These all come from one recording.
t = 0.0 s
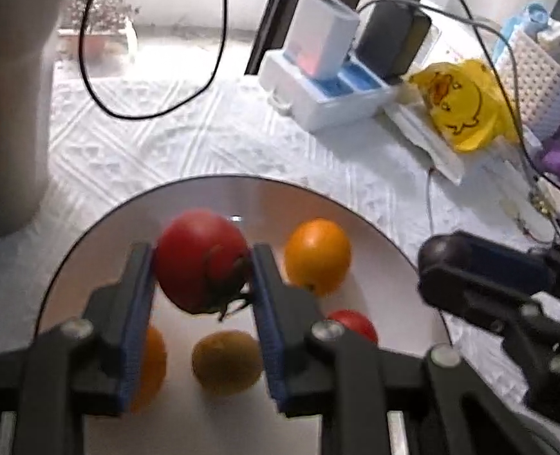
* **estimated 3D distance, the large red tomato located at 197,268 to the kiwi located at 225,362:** 2 in
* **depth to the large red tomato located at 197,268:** 4 in
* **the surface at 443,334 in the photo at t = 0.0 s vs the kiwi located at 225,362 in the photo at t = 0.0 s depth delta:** 2 in
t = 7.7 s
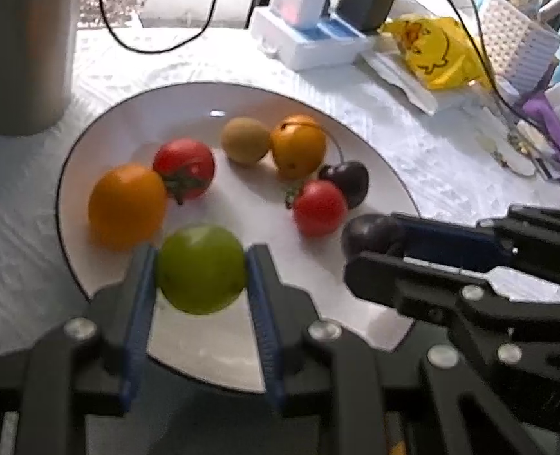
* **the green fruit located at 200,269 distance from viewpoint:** 4 in
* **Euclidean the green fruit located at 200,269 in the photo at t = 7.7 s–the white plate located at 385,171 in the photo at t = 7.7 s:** 6 in
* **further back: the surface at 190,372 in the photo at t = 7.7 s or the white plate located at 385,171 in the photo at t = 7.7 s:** the white plate located at 385,171 in the photo at t = 7.7 s
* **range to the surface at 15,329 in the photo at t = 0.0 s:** 5 in
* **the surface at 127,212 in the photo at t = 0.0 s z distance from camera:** 6 in
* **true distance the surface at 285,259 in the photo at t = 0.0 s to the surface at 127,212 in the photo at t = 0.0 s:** 3 in
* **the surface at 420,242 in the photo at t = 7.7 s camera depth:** 6 in
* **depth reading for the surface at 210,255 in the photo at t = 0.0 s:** 4 in
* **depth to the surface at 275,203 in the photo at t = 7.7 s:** 8 in
